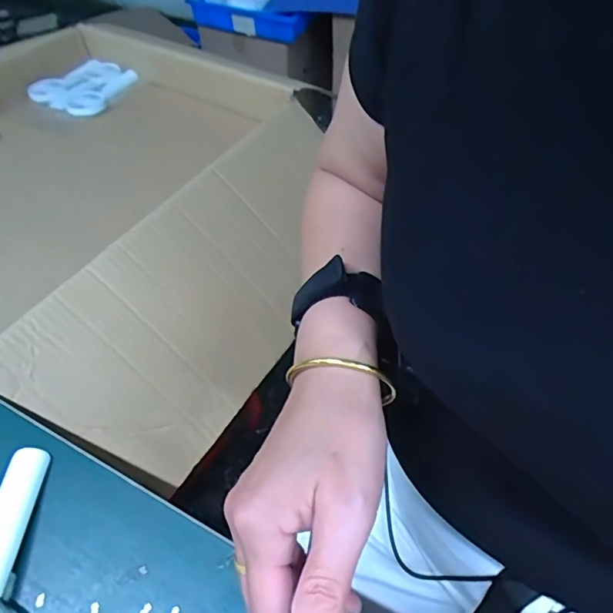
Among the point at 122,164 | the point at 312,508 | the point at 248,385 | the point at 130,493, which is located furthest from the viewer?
the point at 122,164

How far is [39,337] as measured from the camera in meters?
0.423

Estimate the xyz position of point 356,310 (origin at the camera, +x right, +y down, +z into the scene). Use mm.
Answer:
(29, 2, 287)

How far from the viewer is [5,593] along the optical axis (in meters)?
0.286

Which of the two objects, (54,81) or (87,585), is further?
(54,81)

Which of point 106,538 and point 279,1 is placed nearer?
point 106,538

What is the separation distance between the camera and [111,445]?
1.458ft

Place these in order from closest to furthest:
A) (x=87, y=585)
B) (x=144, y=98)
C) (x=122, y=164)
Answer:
(x=87, y=585)
(x=144, y=98)
(x=122, y=164)

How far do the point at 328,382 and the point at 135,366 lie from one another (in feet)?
0.894

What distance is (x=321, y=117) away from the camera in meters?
0.705

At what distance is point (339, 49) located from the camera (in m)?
1.444

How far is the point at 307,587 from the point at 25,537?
0.677 feet

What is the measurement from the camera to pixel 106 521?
0.313m

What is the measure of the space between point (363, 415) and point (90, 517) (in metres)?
0.201

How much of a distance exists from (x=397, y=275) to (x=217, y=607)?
0.217 metres

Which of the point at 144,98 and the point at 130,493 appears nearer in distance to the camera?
the point at 130,493

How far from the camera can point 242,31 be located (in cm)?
154.2

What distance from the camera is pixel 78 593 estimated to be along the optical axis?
0.291 m

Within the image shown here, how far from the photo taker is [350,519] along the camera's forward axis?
0.690 ft

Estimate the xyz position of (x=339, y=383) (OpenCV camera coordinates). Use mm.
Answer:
(17, 39, 252)

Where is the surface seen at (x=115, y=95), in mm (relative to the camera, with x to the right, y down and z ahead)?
(-305, -336, 781)

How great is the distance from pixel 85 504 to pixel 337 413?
196mm

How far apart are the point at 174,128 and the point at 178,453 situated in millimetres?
744
